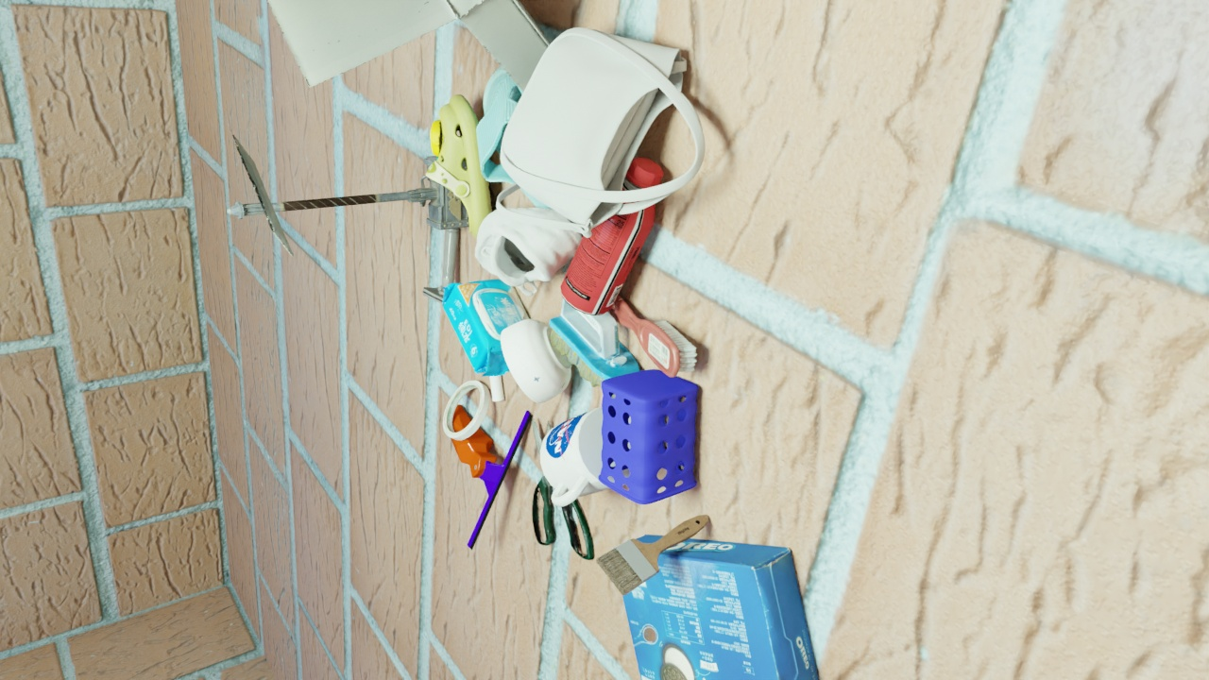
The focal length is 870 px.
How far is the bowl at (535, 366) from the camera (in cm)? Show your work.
Edges: (514, 323), (553, 398)
Actual span ≈ 10.4 cm
Apparent span = √((553 - 514)² + (398 - 323)²) = 85 px
Depth = focal length · actual span / apparent span = 870 · 10.4 / 85 = 106.4 cm
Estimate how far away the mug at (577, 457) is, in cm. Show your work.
Edges: (602, 406), (555, 507)
Actual span ≈ 12.7 cm
Apparent span = √((602 - 555)² + (507 - 406)²) = 111 px
Depth = focal length · actual span / apparent span = 870 · 12.7 / 111 = 99.5 cm
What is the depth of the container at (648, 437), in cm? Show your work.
Edges: (648, 369), (648, 504)
Actual span ≈ 14.2 cm
Apparent span = 504 - 369 = 135 px
Depth = focal length · actual span / apparent span = 870 · 14.2 / 135 = 91.5 cm
